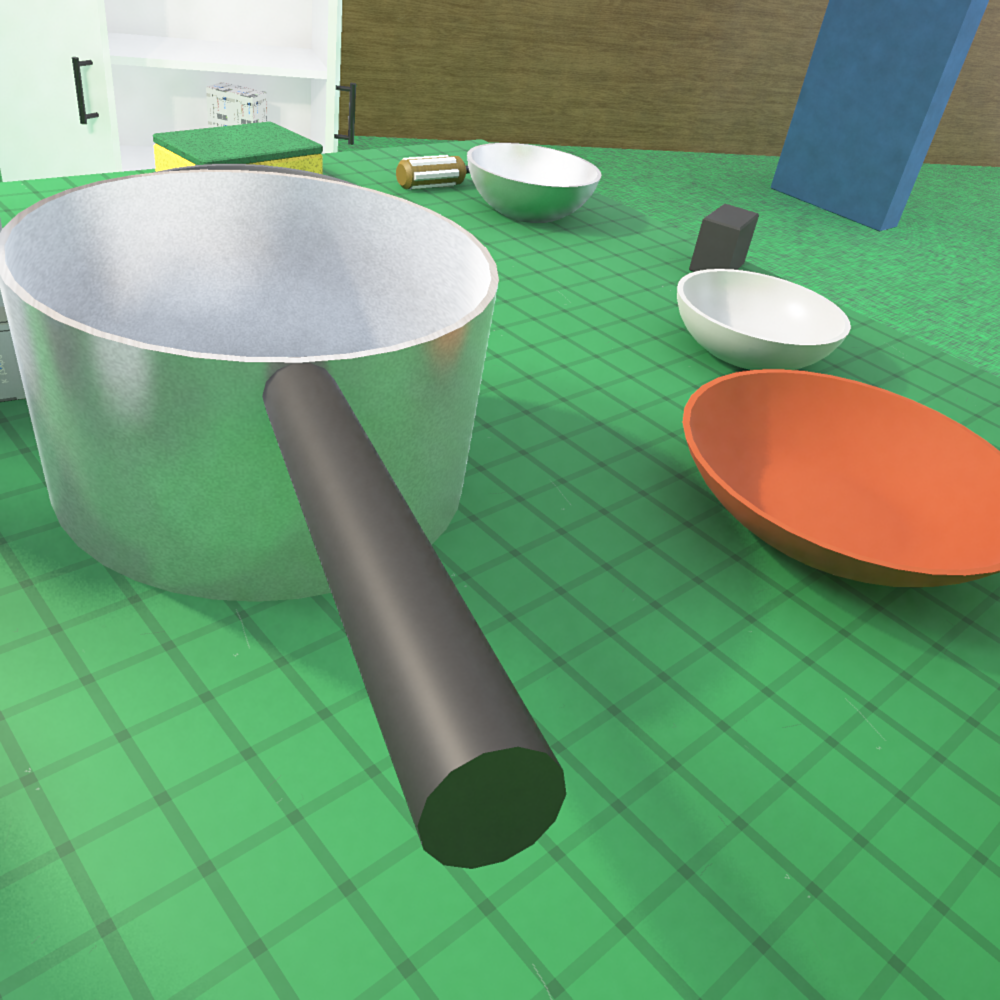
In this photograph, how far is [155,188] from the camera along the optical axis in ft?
1.20

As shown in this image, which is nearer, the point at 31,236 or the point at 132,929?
the point at 132,929

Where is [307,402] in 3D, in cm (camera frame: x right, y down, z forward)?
(-5.0, -2.5, 23.0)

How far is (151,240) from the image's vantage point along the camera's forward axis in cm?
37.5

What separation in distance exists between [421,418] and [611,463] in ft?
0.46

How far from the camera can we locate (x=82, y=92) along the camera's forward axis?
1466 mm

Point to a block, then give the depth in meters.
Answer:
(724, 239), 0.606 meters

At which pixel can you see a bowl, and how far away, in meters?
[849, 476], 0.426 meters

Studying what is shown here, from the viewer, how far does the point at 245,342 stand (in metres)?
0.42

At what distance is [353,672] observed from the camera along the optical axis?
0.29m

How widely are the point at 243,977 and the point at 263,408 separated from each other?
0.15 meters

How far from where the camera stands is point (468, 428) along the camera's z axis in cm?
33.9

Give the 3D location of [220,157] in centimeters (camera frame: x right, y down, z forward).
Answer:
(-18.6, -22.7, 59.4)

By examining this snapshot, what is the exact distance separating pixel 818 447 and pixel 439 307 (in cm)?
19.6

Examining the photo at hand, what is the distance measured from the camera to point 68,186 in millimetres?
595

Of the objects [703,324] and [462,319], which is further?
[703,324]

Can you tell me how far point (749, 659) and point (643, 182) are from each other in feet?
9.93

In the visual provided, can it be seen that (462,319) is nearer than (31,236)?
Yes

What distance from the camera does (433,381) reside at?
29.1cm
